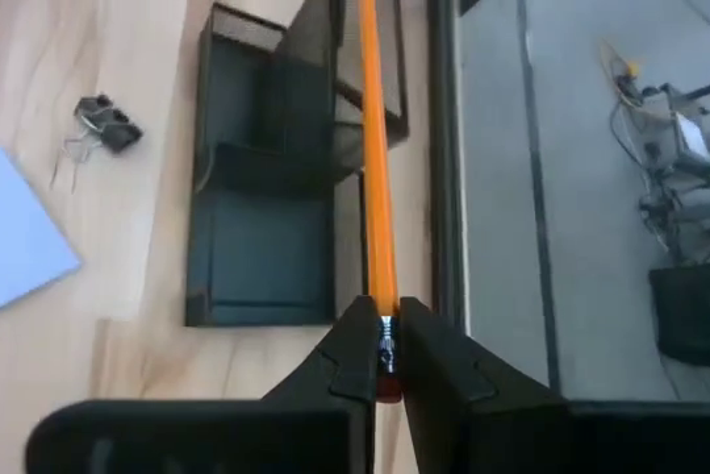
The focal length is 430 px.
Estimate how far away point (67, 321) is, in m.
0.23
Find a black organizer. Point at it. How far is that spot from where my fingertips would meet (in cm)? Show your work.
Where the fingertips would meet: at (386, 311), depth ≈ 10.9 cm
Black organizer: at (279, 120), depth ≈ 29.4 cm
Ahead = object depth - fingertip depth = 29.4 - 10.9 = 18.5 cm
Right of the fingertips ≈ -5.6 cm
Down from the fingertips ≈ -9.9 cm
Straight-line distance = √(ahead² + right² + down²) = √(18.5² + (-5.6)² + (-9.9)²) = 21.7 cm
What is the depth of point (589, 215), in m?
2.12
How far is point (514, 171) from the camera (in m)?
1.90
